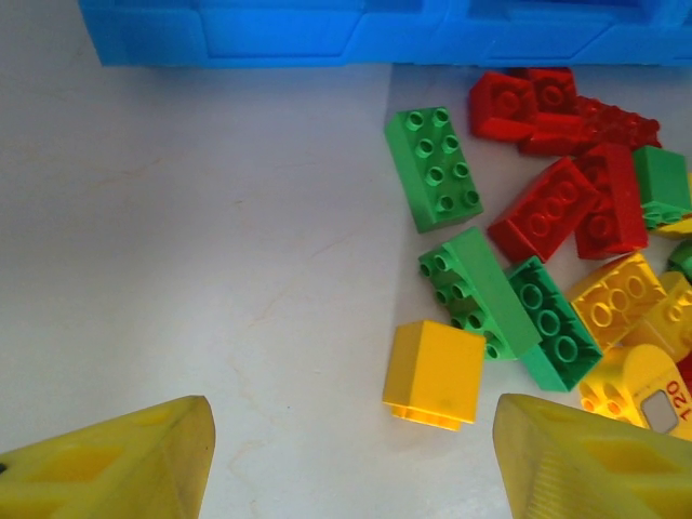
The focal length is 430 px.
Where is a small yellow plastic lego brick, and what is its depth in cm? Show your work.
Position in the image: (436, 361)
Endpoints: (425, 423), (444, 326)
Apparent span = √((444 - 425)² + (423 - 326)²) = 99 px
Real span ≈ 4.3 cm
Depth = focal length × real span / apparent span = 430 × 4.3 / 99 = 18.7 cm
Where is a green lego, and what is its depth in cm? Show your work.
Position in the image: (430, 164)
Endpoints: (413, 110), (452, 224)
Apparent span = √((452 - 413)² + (224 - 110)²) = 120 px
Real span ≈ 6.4 cm
Depth = focal length × real span / apparent span = 430 × 6.4 / 120 = 22.9 cm
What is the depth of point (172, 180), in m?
0.20
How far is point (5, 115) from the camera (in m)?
0.19
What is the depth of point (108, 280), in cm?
18.3
